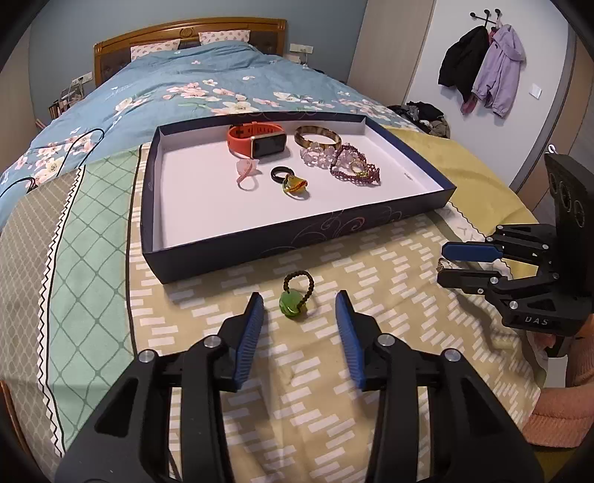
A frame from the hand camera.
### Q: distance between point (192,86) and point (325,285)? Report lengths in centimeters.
75.1

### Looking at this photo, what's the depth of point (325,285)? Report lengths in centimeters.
14.5

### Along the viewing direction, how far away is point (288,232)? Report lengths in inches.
5.5

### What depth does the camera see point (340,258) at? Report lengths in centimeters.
16.2

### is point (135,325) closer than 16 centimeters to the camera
Yes.

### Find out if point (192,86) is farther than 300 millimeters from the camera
Yes.

